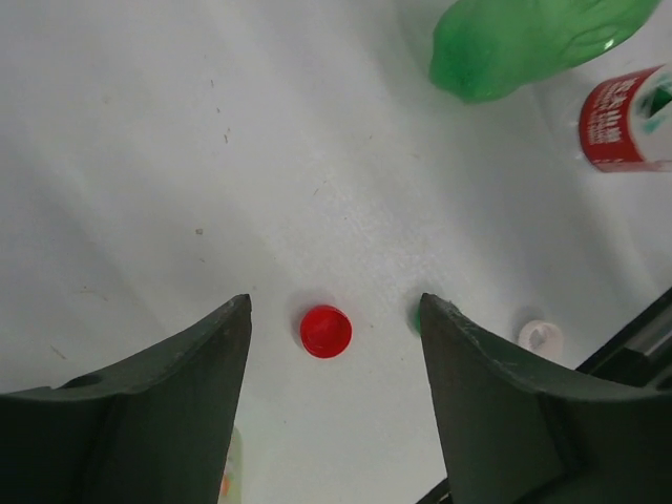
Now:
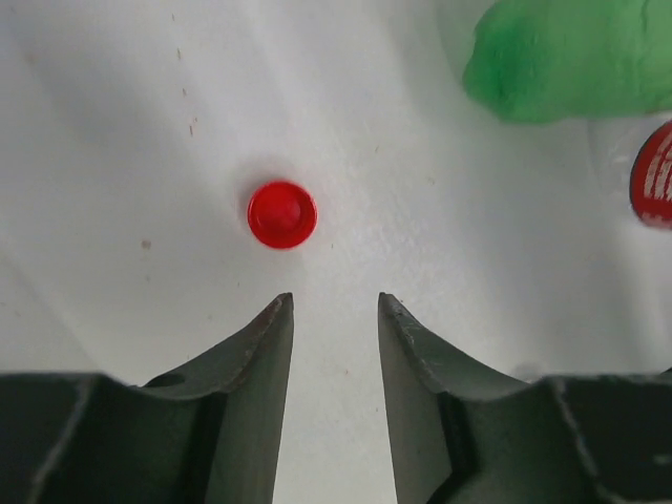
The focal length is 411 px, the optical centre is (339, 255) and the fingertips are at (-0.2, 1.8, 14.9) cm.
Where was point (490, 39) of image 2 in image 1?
[445, 39]
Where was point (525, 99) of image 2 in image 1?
[480, 81]
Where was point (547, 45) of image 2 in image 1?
[486, 34]
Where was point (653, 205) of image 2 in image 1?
[599, 150]
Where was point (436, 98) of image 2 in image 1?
[411, 92]
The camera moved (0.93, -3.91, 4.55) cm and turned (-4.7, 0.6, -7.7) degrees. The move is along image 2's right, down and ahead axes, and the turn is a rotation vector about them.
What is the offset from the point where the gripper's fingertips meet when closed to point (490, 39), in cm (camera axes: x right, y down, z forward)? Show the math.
Same point in image 1: (445, 39)
Lens distortion: small
Corrected for the turn = (445, 39) rotated by (4.7, -0.6, 7.7) degrees = (477, 12)
Shift in y = 12 − 39 = -27 px
Pixels from centre = 12 − 255 = -243 px
Depth = (focal length × move down − pixels from centre × move ahead) ÷ shift = (411 × (-3.91) − (-243) × 4.55) ÷ (-27) = (-1607.01 − (-1105.65)) ÷ (-27) = -501.36 ÷ (-27) = 18.6 cm
Right of the camera = (x − centre x) × depth ÷ focal length = (490 − 339) × 18.6 ÷ 411 = 6.8 cm
Down from the camera = (y − centre y) × depth ÷ focal length = (39 − 255) × 18.6 ÷ 411 = -9.8 cm
From the fingertips = (right, down, depth) − fingertips = (6.8, -9.8, 18.6) − (-0.2, 1.8, 14.9) = (7.0, -11.6, 3.7) cm
Is that point where the fingertips would close? no
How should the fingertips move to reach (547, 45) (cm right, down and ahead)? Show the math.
Same point in image 1: (486, 34)
Lens distortion: small
Corrected for the turn = (486, 34) rotated by (4.7, -0.6, 7.7) degrees = (520, 12)
Shift in y = 12 − 45 = -33 px
Pixels from centre = 12 − 255 = -243 px
Depth = (focal length × move down − pixels from centre × move ahead) ÷ shift = (411 × (-3.91) − (-243) × 4.55) ÷ (-33) = (-1607.01 − (-1105.65)) ÷ (-33) = -501.36 ÷ (-33) = 15.2 cm
Right of the camera = (x − centre x) × depth ÷ focal length = (547 − 339) × 15.2 ÷ 411 = 7.7 cm
Down from the camera = (y − centre y) × depth ÷ focal length = (45 − 255) × 15.2 ÷ 411 = -7.8 cm
From the fingertips = (right, down, depth) − fingertips = (7.7, -7.8, 15.2) − (-0.2, 1.8, 14.9) = (7.9, -9.6, 0.3) cm
Is that point where the fingertips would close? no
